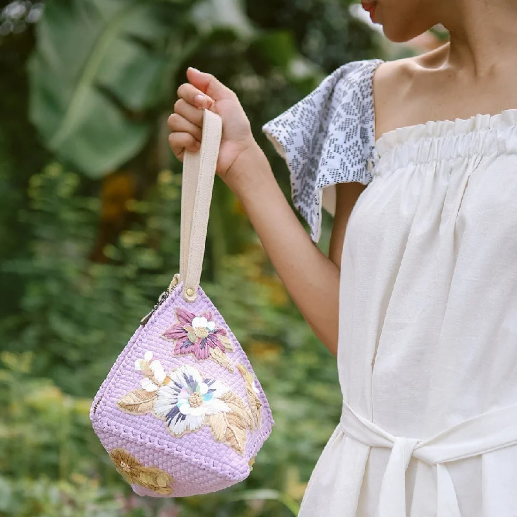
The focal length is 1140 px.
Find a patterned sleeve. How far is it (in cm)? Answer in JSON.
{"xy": [328, 139], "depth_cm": 131.9}
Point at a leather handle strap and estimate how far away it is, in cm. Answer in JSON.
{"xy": [198, 203], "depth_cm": 122.2}
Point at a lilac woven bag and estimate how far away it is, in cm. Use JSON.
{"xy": [183, 373], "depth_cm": 115.9}
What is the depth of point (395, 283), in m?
1.169
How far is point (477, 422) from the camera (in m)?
1.090
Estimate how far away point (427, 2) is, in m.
1.227
